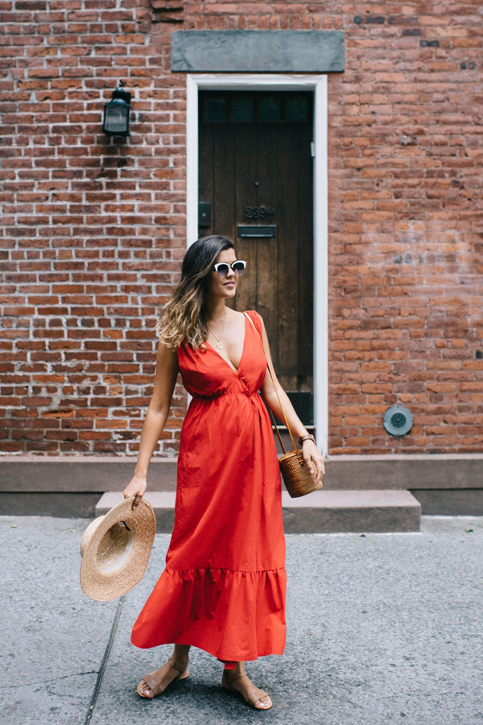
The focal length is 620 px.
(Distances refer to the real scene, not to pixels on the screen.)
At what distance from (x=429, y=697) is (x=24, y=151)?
15.1 ft

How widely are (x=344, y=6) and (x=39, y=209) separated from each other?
292 centimetres

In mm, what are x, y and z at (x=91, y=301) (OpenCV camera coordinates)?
(-1204, -488, 4984)

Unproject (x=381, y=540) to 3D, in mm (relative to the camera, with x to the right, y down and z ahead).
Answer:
(1012, 1285, 4477)

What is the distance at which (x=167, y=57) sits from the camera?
4.91 metres

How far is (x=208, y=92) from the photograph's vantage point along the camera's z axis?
5.18 m

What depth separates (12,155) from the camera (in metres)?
4.95

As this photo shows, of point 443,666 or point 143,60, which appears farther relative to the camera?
point 143,60

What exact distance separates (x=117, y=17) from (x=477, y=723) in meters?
5.17

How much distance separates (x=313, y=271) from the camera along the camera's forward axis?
5301 millimetres

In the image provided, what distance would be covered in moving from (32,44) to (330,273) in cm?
297

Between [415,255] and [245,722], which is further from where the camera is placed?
[415,255]

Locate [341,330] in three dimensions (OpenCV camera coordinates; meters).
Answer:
(0.81, -0.26, 5.04)

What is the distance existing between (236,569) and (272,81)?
13.0ft

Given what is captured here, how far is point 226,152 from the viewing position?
5.25 metres

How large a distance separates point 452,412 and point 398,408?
1.47 feet

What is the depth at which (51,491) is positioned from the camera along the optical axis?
4.93 metres

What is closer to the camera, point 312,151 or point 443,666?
point 443,666

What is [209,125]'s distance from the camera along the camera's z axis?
17.1ft

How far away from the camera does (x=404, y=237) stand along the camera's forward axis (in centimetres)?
502

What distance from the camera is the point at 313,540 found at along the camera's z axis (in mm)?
4465
